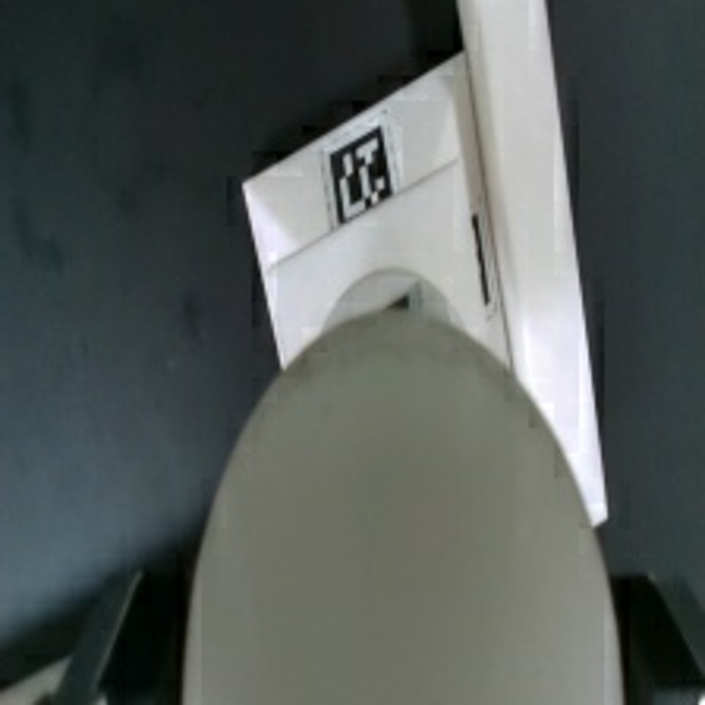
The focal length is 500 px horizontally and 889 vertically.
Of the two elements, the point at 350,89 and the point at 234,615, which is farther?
the point at 350,89

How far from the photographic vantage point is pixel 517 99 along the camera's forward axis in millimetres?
160

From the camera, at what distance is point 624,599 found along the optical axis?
3.36 inches

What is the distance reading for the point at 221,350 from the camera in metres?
0.20

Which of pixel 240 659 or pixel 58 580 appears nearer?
pixel 240 659

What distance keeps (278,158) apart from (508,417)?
0.14 meters

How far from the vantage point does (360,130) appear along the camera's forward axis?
7.08 inches

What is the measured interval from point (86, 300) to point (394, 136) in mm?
128

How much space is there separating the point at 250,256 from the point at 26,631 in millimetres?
141

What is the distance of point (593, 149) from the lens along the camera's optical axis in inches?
7.45

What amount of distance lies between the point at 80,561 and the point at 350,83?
16.3 centimetres

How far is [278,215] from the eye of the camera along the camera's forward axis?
0.18 m

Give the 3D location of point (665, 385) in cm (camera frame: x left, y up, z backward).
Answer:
(-12.4, -0.9, -20.1)

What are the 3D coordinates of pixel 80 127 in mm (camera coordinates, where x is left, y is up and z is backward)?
(106, 47, -190)

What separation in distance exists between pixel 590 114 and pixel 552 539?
0.15 meters

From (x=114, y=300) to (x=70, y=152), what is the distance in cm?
3.5

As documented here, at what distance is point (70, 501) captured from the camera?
21.3 centimetres

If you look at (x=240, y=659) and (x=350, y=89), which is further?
(x=350, y=89)

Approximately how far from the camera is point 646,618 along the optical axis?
0.266 ft

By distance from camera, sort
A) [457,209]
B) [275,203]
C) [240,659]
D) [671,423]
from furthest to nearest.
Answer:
[671,423] → [275,203] → [457,209] → [240,659]

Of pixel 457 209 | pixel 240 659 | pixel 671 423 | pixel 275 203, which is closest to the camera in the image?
pixel 240 659

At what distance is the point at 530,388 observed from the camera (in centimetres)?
17.4

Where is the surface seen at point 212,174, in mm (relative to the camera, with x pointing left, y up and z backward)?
(56, 37, -192)
